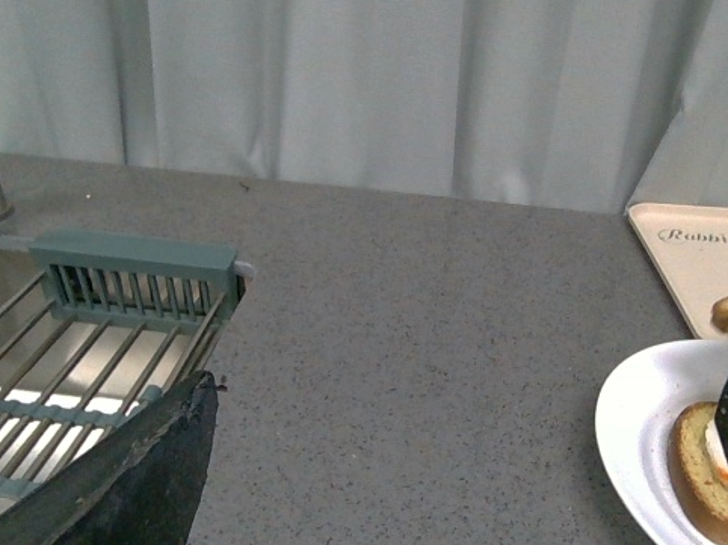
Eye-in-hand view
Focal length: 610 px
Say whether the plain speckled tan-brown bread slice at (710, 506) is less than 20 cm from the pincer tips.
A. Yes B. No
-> B
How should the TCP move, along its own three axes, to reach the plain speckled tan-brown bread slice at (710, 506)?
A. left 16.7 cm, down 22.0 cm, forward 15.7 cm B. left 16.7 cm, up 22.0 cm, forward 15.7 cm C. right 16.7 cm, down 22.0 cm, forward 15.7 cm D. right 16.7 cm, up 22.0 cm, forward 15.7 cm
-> C
